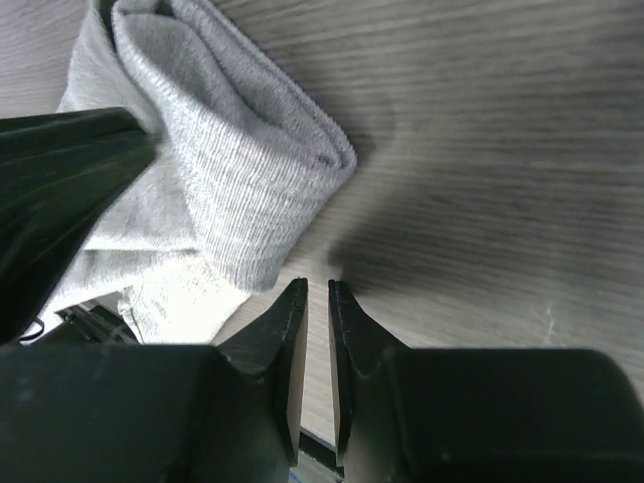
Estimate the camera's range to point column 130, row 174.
It's roughly 12.7 cm from the lens.
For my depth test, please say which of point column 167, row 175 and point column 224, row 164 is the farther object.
point column 167, row 175
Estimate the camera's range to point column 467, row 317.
It's roughly 12.1 cm from the lens.
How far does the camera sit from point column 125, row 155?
It's roughly 11.8 cm from the lens.
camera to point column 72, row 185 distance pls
It's about 10.9 cm away.
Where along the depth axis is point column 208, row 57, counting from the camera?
About 10.8 cm.
